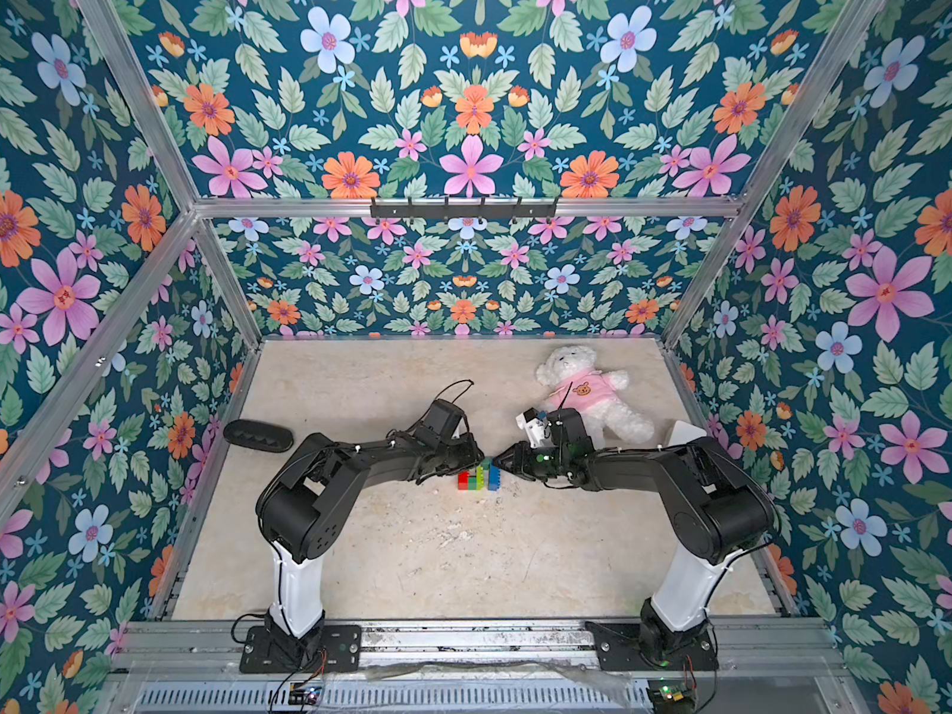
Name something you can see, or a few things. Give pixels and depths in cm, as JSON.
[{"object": "aluminium front rail", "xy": [155, 666], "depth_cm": 73.9}, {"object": "black hook rail", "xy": [378, 210], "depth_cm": 92.9}, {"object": "black oval case", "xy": [263, 436], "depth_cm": 98.5}]
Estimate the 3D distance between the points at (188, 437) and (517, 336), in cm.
86.7
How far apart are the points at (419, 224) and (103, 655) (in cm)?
100.4
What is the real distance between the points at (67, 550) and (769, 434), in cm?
129.0
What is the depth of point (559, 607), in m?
0.800
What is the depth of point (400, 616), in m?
0.789
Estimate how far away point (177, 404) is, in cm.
93.6
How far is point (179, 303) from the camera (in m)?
0.940
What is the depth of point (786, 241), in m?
0.858
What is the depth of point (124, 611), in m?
0.780
